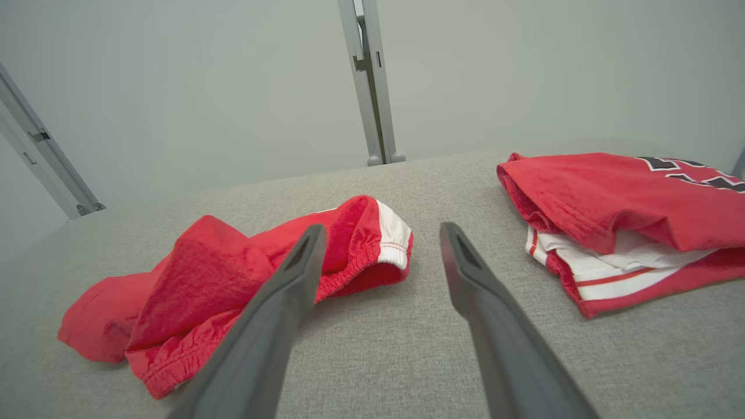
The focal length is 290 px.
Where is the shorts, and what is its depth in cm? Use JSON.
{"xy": [232, 280], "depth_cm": 20.7}
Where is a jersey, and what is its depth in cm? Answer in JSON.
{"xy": [628, 203], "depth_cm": 19.3}
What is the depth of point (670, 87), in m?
0.675
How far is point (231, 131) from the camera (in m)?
0.827
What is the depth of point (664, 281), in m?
0.189
